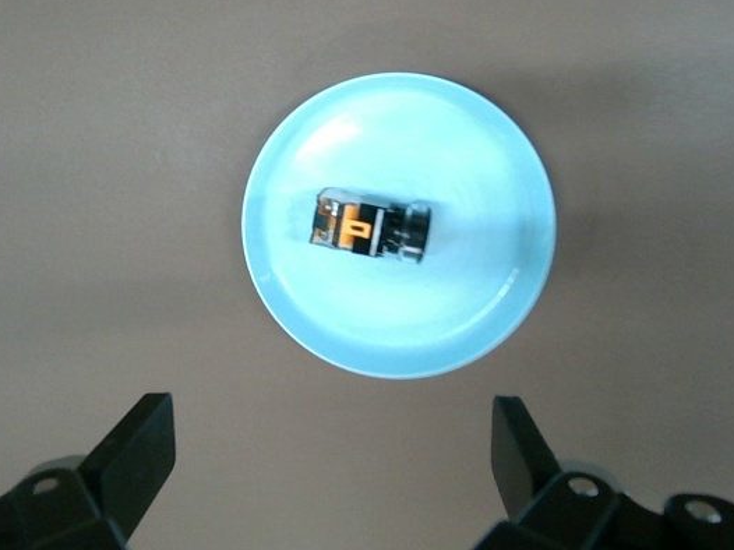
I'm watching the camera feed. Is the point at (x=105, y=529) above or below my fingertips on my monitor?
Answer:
below
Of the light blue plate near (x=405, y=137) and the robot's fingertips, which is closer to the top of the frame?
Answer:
the light blue plate near (x=405, y=137)
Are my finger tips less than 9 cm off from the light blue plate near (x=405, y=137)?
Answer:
no
